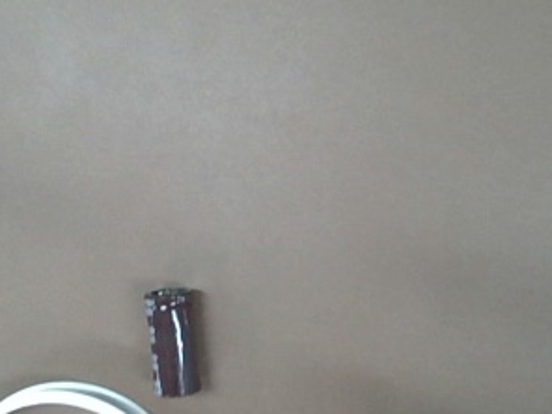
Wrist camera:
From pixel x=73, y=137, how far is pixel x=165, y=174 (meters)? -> 0.062
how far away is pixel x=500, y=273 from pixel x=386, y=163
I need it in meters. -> 0.090
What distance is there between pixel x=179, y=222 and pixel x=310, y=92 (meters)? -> 0.109
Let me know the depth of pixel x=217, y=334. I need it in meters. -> 0.439
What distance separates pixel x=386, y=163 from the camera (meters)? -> 0.424
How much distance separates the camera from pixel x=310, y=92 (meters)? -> 0.427
